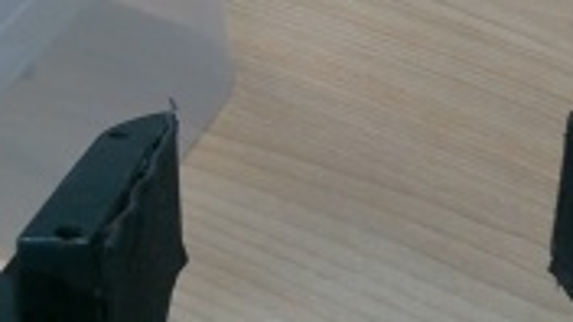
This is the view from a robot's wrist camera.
| pixel (255, 235) distance from lens | 225 mm |
| pixel (369, 222) distance from lens | 225 mm |
| pixel (385, 300) distance from lens | 210 mm |
| pixel (457, 4) distance from lens | 276 mm |
| pixel (66, 255) distance from lens | 70 mm |
